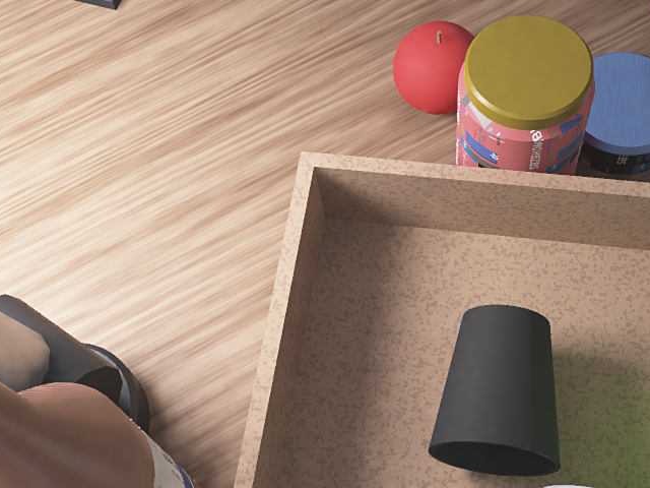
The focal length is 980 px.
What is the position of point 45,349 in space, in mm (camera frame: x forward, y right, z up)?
(526, -150, -56)

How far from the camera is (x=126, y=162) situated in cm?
72.5

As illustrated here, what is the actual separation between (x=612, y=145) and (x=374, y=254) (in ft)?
0.577

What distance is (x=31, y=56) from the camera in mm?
778

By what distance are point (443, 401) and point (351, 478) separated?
83mm

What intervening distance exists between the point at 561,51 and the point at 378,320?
20.8 cm

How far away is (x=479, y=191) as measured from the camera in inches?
24.18

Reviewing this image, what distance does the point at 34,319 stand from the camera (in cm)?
55.2

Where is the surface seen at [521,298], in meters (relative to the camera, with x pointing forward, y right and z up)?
(0.643, 0.130, -0.036)

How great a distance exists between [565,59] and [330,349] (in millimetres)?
236

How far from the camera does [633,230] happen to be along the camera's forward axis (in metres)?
0.627

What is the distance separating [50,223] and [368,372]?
25.9cm

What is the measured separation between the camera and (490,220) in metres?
0.646

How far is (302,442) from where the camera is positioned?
2.024ft

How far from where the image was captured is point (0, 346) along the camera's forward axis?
47.4cm

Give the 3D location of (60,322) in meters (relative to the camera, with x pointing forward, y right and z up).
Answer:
(0.674, -0.182, -0.054)

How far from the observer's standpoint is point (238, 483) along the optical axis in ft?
1.763
